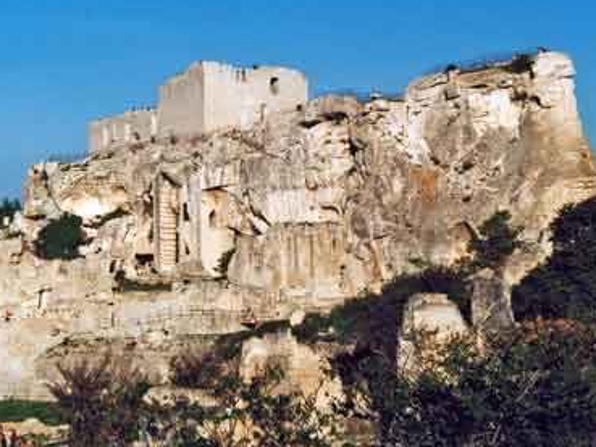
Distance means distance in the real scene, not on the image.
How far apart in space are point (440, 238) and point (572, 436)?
1875 cm

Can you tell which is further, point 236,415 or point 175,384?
point 175,384

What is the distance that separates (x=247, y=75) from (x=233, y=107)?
1563mm

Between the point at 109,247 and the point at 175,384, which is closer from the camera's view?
the point at 175,384

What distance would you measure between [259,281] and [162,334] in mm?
5222

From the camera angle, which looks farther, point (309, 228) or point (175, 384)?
point (309, 228)

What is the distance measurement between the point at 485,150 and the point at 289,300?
817cm

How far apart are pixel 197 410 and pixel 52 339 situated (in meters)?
18.4

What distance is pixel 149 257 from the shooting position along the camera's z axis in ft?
161

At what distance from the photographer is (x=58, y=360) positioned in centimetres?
3790

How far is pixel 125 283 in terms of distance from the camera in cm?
4436

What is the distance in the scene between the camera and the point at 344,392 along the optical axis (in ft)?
93.3

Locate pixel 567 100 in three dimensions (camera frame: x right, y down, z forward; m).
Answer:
(8.62, -3.92, 39.70)

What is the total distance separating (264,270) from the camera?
4346cm

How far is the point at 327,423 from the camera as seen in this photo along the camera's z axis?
21.5 m

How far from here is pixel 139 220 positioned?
50161 millimetres

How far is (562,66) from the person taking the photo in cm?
3991

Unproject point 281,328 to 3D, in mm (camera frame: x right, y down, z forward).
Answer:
(-462, 2996, 35320)

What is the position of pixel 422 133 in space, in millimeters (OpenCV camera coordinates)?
(4223, -3073, 42116)

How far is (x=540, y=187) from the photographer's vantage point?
38.8 meters

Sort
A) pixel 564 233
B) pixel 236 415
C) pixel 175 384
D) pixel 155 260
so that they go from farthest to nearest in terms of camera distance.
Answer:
pixel 155 260, pixel 564 233, pixel 175 384, pixel 236 415

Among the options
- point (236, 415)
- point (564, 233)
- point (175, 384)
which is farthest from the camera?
point (564, 233)

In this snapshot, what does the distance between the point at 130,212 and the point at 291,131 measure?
912 cm
